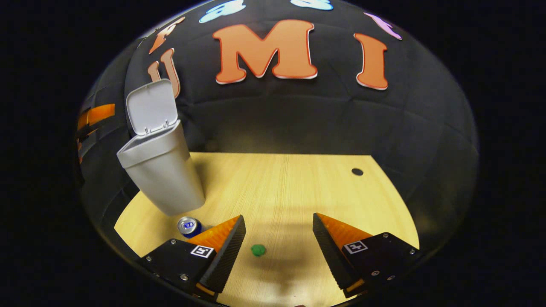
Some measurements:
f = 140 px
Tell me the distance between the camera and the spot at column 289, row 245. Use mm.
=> 258mm
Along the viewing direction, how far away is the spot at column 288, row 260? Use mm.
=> 223mm
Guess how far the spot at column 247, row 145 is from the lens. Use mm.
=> 620mm
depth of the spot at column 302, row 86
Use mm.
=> 428mm
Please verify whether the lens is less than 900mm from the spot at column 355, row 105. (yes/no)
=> yes
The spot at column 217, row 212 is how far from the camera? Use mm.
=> 353mm
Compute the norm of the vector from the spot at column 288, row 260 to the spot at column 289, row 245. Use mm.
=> 44mm
